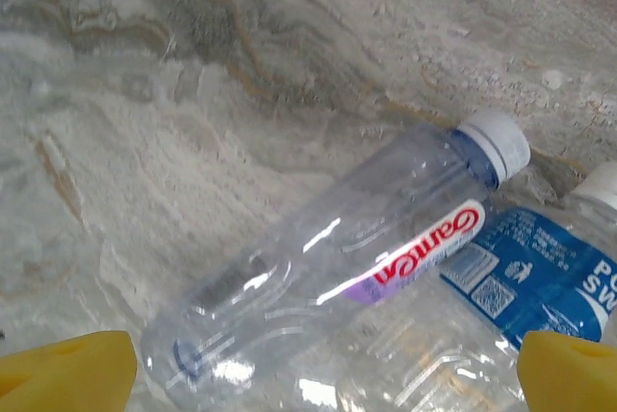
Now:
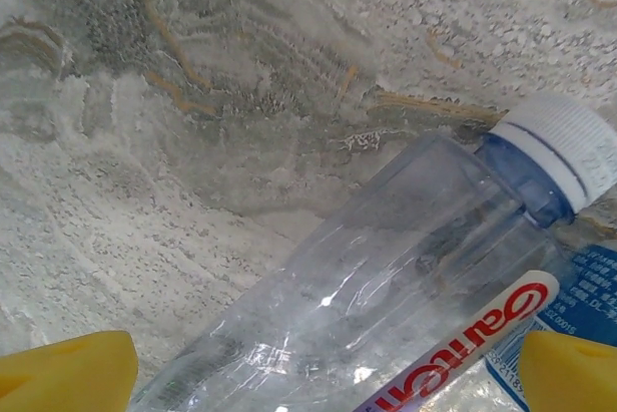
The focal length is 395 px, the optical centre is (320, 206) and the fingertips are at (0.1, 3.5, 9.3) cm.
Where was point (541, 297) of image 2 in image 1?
[475, 219]
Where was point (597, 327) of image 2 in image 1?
[508, 246]
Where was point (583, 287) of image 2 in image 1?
[502, 225]
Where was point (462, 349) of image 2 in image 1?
[427, 245]
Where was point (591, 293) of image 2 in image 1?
[505, 227]
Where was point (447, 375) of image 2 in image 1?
[416, 264]
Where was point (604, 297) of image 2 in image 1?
[512, 228]
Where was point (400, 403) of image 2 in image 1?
[387, 278]
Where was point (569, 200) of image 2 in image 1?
[496, 171]
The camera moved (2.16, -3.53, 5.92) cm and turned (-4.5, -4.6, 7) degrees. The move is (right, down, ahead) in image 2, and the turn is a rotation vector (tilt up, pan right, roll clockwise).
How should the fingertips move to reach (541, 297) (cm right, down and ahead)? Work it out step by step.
Match in image 1: (475, 219)
Lens distortion: small
Without the rotation = (475, 219) rotated by (4.5, 4.6, -7) degrees = (512, 166)
Shift in y = 166 − 297 = -131 px
Pixels from centre = 166 − 206 = -40 px
Depth = (focal length × move down − pixels from centre × move ahead) ÷ shift = (395 × (-3.53) − (-40) × 5.92) ÷ (-131) = (-1394.35 − (-236.8)) ÷ (-131) = -1157.55 ÷ (-131) = 8.8 cm
Right of the camera = (x − centre x) × depth ÷ focal length = (541 − 320) × 8.8 ÷ 395 = 4.9 cm
Down from the camera = (y − centre y) × depth ÷ focal length = (297 − 206) × 8.8 ÷ 395 = 2.0 cm
From the fingertips = (right, down, depth) − fingertips = (4.9, 2.0, 8.8) − (0.1, 3.5, 9.3) = (4.8, -1.5, -0.5) cm
Between the fingers? maybe
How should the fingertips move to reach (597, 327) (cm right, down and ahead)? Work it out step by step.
Match in image 1: (508, 246)
Lens distortion: small
Without the rotation = (508, 246) rotated by (4.5, 4.6, -7) degrees = (550, 190)
Shift in y = 190 − 327 = -137 px
Pixels from centre = 190 − 206 = -16 px
Depth = (focal length × move down − pixels from centre × move ahead) ÷ shift = (395 × (-3.53) − (-16) × 5.92) ÷ (-137) = (-1394.35 − (-94.72)) ÷ (-137) = -1299.63 ÷ (-137) = 9.5 cm
Right of the camera ≈ 6.8 cm
Down from the camera ≈ 3.0 cm
From the fingertips = (right, down, depth) − fingertips = (6.8, 3.0, 9.5) − (0.1, 3.5, 9.3) = (6.7, -0.5, 0.2) cm
Between the fingers? no
